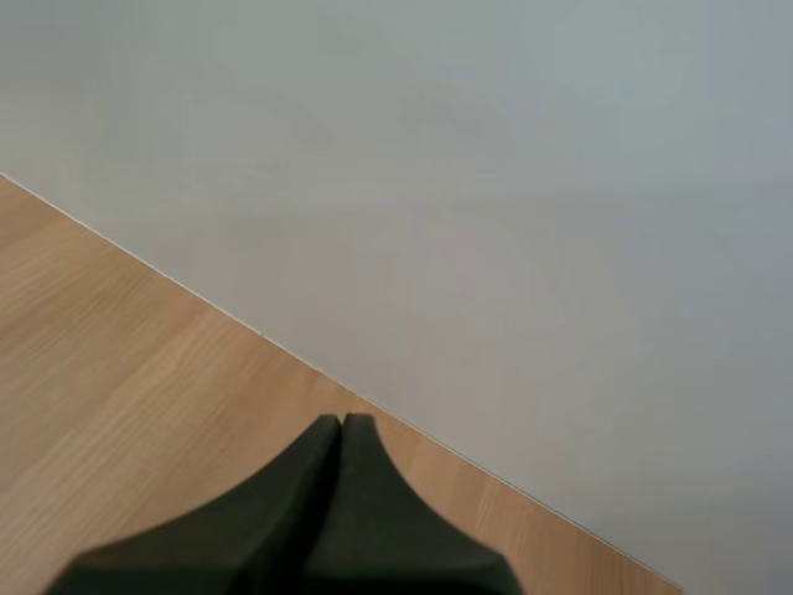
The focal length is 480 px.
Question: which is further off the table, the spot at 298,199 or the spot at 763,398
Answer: spot at 763,398

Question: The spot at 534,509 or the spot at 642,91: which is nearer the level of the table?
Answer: spot at 534,509

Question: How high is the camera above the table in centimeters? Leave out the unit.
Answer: 43.9

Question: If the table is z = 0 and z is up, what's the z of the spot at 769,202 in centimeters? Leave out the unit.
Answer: 36.4

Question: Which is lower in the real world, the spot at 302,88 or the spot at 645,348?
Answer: spot at 645,348

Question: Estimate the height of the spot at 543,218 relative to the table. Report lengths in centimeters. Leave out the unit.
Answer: 28.7

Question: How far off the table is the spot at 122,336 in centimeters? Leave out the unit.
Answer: 0.0

